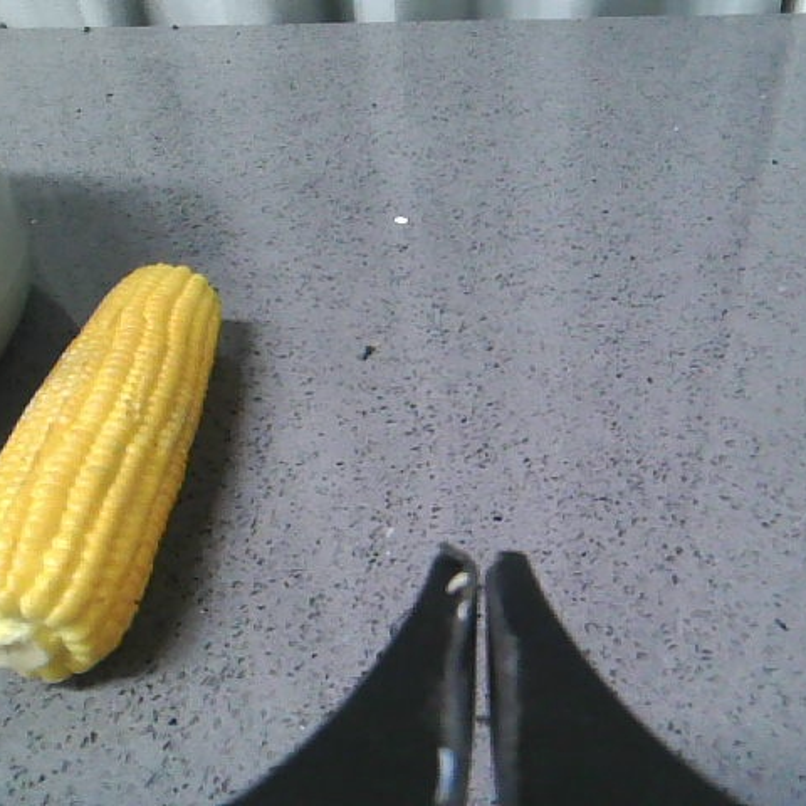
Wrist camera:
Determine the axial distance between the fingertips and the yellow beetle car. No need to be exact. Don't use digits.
Yellow beetle car not visible
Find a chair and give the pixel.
No chair in view
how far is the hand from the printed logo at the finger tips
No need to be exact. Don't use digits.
Can't see any printed logo
